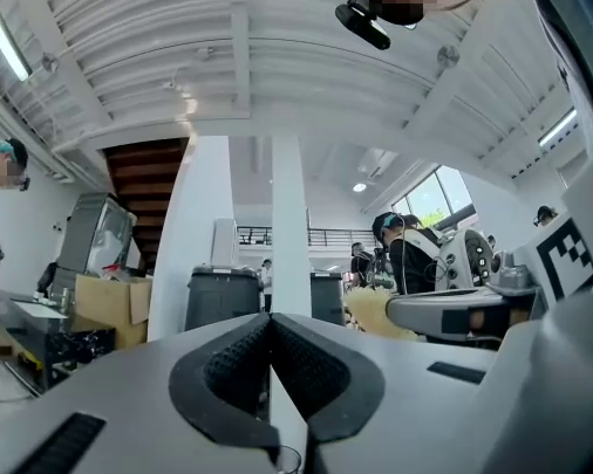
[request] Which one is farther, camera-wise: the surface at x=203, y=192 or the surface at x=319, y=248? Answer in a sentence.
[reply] I'd go with the surface at x=319, y=248.
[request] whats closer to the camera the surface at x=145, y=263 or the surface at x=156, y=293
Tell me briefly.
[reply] the surface at x=156, y=293
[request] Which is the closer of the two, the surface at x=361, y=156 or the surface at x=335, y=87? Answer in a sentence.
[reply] The surface at x=335, y=87 is nearer.
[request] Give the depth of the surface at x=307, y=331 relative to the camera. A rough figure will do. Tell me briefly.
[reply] Somewhere near 0.1 m.
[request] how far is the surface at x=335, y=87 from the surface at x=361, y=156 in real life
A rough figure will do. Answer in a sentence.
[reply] That's roughly 3.1 m.
